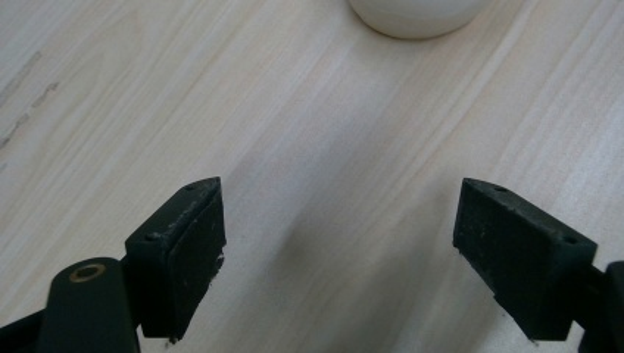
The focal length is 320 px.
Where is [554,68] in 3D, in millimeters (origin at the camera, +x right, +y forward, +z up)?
(95, 124, 43)

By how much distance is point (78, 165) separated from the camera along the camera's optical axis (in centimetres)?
16.2

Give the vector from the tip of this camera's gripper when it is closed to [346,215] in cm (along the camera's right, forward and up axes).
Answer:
(0.4, 1.5, -0.8)

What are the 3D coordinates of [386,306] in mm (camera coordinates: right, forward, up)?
(28, 119, -49)

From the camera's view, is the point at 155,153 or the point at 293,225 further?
the point at 155,153

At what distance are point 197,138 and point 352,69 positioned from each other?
78mm

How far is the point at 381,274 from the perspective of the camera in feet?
0.399

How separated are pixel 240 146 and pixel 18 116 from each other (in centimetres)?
13.7

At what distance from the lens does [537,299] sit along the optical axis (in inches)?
2.62

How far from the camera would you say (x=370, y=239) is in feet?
0.411

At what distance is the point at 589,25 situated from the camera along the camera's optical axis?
4.91 inches

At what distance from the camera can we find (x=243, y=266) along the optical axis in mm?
134

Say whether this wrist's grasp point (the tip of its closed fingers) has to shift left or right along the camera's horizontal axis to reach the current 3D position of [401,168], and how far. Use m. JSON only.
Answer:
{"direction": "right", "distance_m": 0.026}

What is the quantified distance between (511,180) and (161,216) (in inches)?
4.65

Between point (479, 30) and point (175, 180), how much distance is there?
149mm

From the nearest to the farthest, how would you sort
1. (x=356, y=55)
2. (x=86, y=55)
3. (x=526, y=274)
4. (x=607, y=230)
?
(x=526, y=274), (x=607, y=230), (x=356, y=55), (x=86, y=55)

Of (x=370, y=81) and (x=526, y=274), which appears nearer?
(x=526, y=274)

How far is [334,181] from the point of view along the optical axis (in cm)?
13.2

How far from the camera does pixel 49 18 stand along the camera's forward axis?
18.9cm

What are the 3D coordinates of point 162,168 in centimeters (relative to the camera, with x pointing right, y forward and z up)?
(-7.1, 15.1, 0.4)

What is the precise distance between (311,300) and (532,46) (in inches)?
5.31

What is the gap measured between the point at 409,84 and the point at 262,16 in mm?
80

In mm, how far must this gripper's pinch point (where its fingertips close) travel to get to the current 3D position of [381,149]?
32

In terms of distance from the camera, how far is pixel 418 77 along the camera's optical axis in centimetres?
13.4

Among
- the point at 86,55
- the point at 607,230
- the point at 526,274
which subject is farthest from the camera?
the point at 86,55

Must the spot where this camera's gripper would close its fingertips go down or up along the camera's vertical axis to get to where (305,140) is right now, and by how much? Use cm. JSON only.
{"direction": "up", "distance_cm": 2.3}
